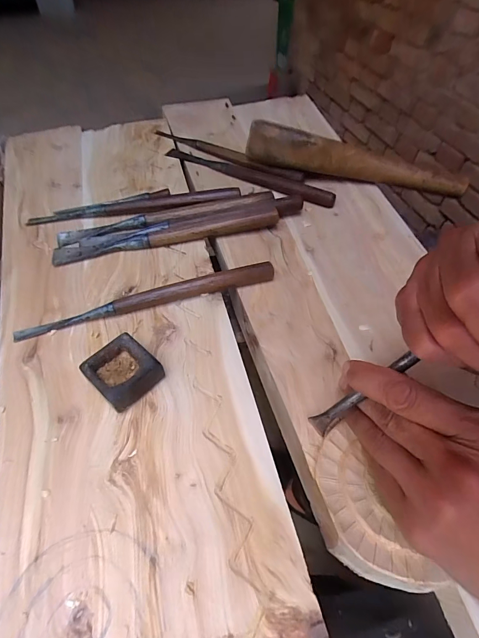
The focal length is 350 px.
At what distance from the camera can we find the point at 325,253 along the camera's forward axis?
1.284ft

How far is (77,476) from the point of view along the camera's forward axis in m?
0.25

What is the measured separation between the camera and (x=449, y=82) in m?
1.18

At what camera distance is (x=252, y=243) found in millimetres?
399

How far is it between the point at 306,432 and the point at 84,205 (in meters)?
0.38

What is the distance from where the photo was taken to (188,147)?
0.52 metres

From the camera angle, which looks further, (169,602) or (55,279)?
(55,279)

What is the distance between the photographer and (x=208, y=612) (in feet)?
0.68

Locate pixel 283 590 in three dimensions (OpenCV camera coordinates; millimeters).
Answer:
(27, 163, 212)

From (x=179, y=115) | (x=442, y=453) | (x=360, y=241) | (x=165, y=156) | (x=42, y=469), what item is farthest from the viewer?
(x=179, y=115)

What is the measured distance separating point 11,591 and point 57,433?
97 mm

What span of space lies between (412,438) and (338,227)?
0.912 feet

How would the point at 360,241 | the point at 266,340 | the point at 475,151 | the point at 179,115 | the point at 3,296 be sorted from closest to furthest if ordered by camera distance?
the point at 266,340
the point at 3,296
the point at 360,241
the point at 179,115
the point at 475,151

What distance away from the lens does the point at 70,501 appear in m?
0.24

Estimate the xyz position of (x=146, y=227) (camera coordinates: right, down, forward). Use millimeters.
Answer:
(-107, -105, 403)

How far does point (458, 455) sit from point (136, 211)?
0.40 m

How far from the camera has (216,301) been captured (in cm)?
34.6

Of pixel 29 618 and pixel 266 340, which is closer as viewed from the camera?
pixel 29 618

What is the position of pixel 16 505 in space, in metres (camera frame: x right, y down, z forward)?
(-0.155, 0.129, 0.244)

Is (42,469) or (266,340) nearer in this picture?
(42,469)

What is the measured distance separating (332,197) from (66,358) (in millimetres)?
342

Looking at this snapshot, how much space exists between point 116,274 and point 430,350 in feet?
0.98

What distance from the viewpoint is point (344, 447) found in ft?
0.87
